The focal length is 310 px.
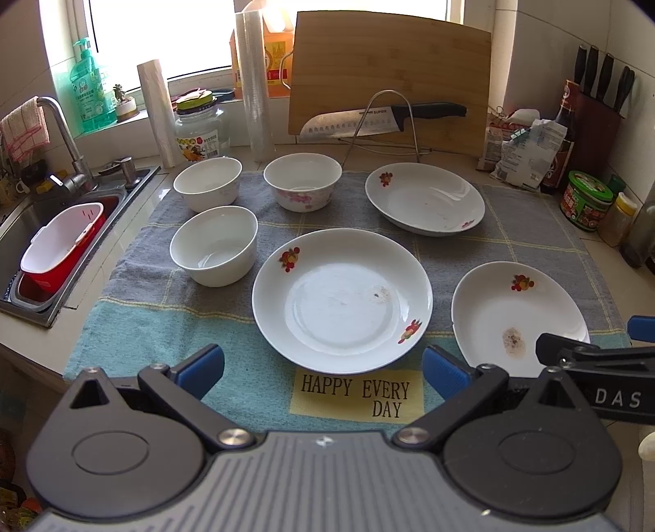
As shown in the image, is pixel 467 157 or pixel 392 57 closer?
pixel 392 57

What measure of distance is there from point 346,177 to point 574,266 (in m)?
0.409

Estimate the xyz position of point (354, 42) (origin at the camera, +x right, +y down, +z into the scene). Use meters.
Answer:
(0.051, -0.404, 0.419)

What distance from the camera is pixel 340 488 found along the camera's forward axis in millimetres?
45

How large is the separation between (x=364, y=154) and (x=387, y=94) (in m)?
0.139

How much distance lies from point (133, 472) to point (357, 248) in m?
0.335

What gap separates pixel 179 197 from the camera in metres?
0.485

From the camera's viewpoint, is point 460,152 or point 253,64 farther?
point 460,152

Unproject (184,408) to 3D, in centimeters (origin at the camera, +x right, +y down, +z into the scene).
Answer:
(-3.8, 3.6, 7.1)

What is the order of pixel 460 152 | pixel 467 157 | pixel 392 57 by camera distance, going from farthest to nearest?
pixel 467 157
pixel 460 152
pixel 392 57

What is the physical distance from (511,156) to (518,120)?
9.0cm

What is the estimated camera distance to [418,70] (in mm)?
423

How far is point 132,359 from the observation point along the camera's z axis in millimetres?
284

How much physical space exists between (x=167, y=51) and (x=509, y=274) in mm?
907

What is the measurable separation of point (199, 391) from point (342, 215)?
0.357m

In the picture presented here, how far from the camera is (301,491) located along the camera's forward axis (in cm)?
4.5

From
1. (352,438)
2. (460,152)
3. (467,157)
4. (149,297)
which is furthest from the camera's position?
(467,157)

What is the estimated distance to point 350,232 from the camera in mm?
361

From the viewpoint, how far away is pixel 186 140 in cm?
49.4

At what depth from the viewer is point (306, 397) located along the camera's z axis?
0.263 metres

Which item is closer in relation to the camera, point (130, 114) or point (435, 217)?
point (435, 217)

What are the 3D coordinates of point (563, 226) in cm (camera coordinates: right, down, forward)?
(42.9, -8.6, 42.2)

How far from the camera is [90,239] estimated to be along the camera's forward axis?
0.429 m
